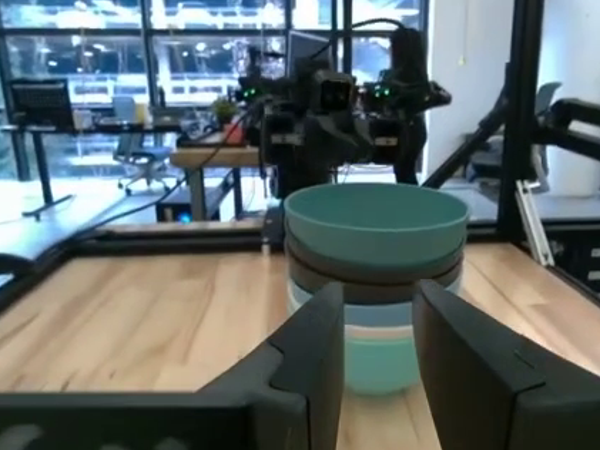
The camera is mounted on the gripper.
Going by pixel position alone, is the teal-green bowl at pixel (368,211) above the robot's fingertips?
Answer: Yes.
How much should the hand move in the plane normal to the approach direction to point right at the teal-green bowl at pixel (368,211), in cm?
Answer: Right 2.1 cm, then down 8.7 cm.
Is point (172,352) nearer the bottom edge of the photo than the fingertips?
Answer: Yes.
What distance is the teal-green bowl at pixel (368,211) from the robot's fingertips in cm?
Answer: ~33.4 cm.
